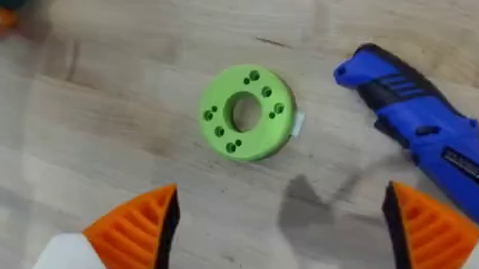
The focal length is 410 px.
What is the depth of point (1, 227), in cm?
47.0
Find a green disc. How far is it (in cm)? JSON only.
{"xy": [245, 80], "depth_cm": 37.5}
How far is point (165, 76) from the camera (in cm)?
41.7
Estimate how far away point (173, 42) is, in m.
0.414
